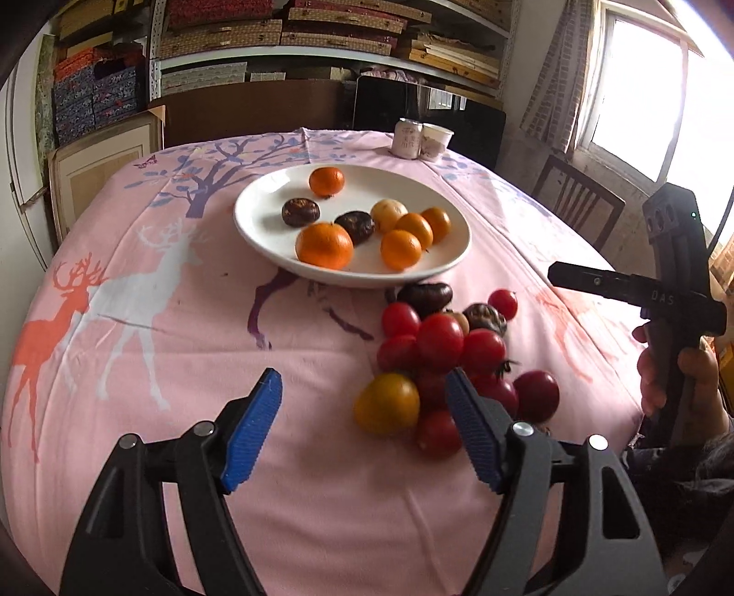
### Using depth, how far is the spot at pixel (577, 366) from the spot at pixel (199, 317)?
A: 16.6 cm
B: 34.0 cm
B

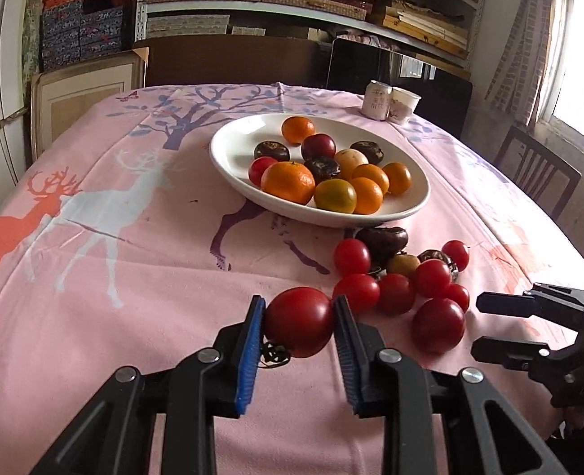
### Using depth, how far is the red tomato @ (300, 321) from the spot at pixel (367, 22)?
A: 244.5 cm
B: 382.2 cm
C: 156.4 cm
D: 100.1 cm
C

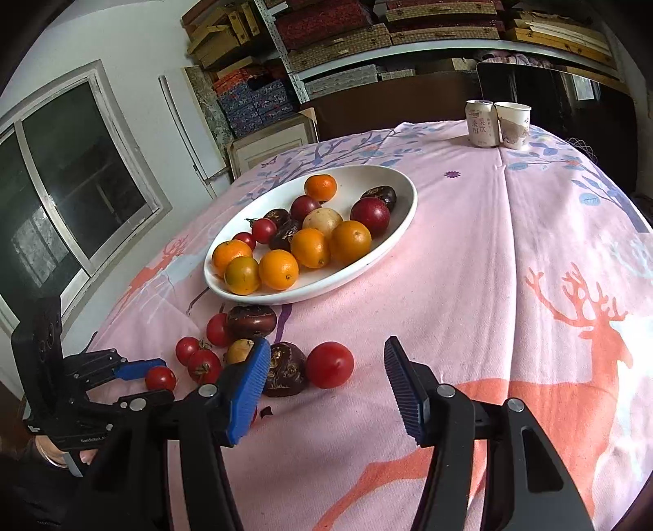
### Using depth, how far is the spot at pixel (278, 359) from the paper cup @ (513, 125)?
A: 50.3 cm
B: 100.7 cm
A

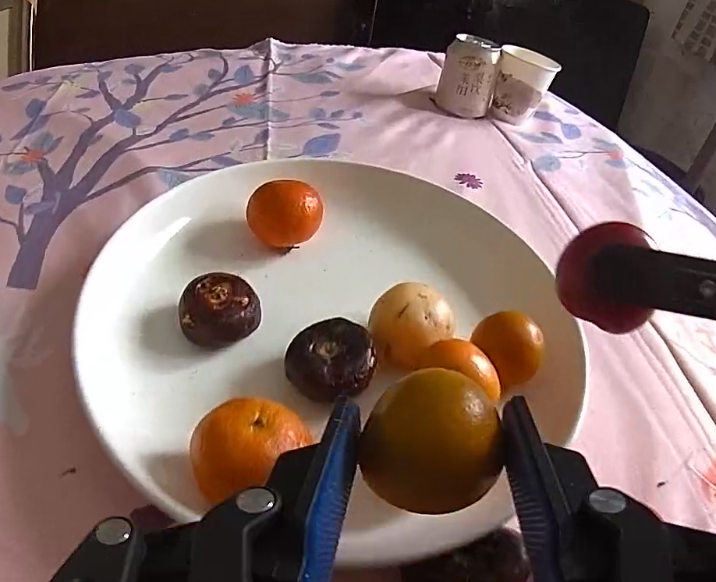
### Using depth, how far is the spot at pixel (300, 321) from the pink printed tablecloth @ (140, 108)?
A: 34.3 cm
B: 57.5 cm
A

